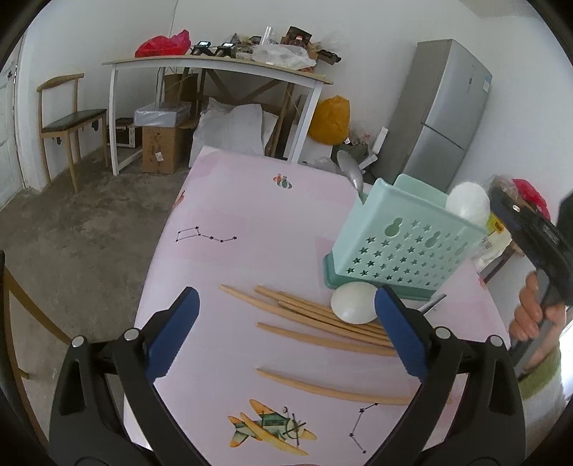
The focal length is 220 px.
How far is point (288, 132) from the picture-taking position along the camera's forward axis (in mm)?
1657

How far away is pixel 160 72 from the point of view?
1.140 meters

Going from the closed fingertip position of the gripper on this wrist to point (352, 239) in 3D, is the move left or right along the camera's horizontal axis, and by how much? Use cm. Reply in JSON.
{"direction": "right", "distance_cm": 6.8}

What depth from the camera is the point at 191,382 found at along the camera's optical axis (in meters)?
0.135

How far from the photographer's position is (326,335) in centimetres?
20.7

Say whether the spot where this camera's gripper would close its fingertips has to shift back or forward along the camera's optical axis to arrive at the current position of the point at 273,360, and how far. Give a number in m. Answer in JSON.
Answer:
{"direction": "forward", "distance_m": 0.043}

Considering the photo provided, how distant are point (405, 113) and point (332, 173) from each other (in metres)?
1.744

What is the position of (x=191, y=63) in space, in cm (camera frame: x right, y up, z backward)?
(-43.0, 72.8, -70.2)

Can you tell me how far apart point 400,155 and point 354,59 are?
40.46 inches

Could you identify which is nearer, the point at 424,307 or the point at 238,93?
the point at 424,307

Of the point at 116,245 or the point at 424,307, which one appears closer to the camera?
the point at 424,307

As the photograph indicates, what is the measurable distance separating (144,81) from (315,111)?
160.0 centimetres

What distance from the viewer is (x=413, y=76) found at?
4.856 feet

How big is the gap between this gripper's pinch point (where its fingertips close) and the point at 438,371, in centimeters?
9.8

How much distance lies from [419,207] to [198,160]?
44.0cm

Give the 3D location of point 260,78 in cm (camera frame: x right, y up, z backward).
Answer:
(-24.7, 133.8, -163.6)

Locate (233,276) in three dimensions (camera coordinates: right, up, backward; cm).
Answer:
(-6.0, -5.3, -23.4)

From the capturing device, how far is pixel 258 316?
0.205m

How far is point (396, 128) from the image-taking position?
1.780m

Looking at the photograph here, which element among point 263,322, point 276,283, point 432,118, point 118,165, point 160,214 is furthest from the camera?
point 432,118

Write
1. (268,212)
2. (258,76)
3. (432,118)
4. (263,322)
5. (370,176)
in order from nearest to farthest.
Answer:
(263,322) < (268,212) < (432,118) < (258,76) < (370,176)

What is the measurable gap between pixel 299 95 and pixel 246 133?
795mm

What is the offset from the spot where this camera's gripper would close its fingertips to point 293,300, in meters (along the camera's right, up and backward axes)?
(0.006, -0.043, -0.095)

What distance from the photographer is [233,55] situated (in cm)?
91.2

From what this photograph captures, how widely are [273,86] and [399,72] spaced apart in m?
1.303

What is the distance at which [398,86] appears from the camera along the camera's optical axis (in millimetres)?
1677

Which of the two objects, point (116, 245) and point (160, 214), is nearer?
point (116, 245)
